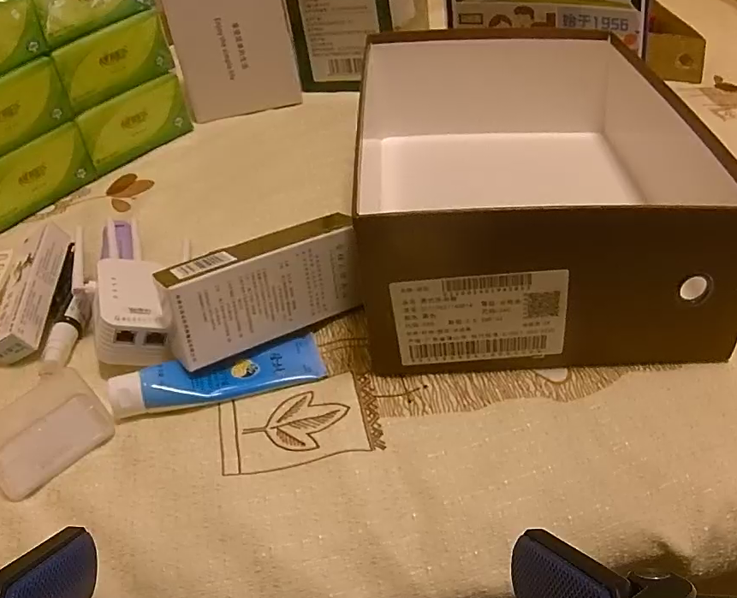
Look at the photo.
Measured from the camera, the blue tube @ 221,380 is 15.7 inches away.
Looking through the camera, the dark green carton @ 332,12 is about 28.0 inches away.
The depth of the white router @ 133,311 is 16.2 inches.
Along the camera's viewing axis, the open brown box @ 555,294 is 13.9 inches out.
Between the white carton @ 234,46 and the narrow medicine box @ 28,303, the lens is nearest to the narrow medicine box.
From the viewpoint of this photo, the round table @ 478,542 is 12.2 inches away.
Out of the small spray bottle @ 60,337 and point 318,578, the one further from the camera is the small spray bottle @ 60,337.
